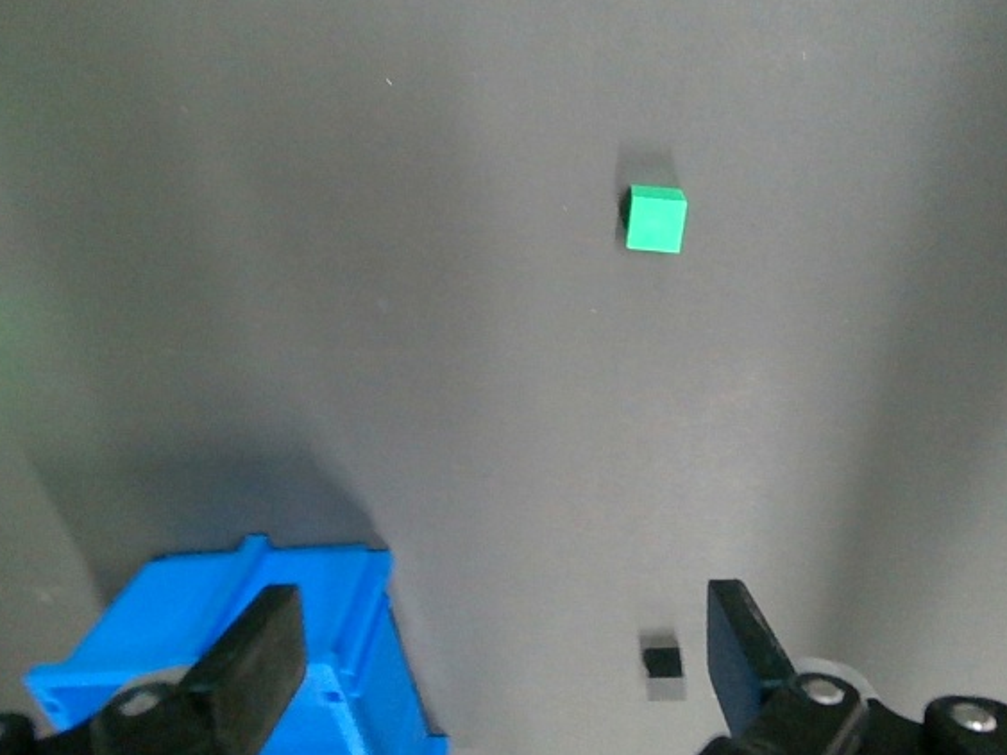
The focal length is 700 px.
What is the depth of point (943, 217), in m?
0.474
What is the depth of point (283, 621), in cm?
14.1
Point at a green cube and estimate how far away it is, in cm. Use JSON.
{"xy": [659, 210], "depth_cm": 45.2}
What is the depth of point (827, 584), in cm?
63.3
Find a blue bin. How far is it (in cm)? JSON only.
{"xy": [353, 729], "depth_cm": 54.4}
